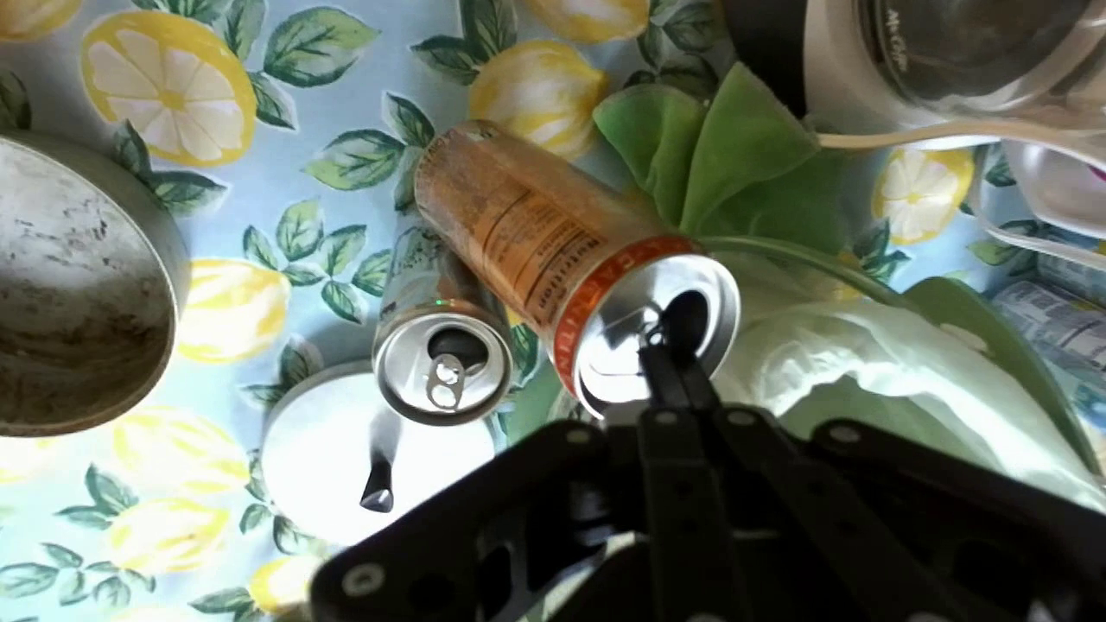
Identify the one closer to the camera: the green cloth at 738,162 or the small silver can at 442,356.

It looks like the small silver can is nearer.

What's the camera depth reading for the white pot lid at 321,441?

Approximately 40.8 centimetres.

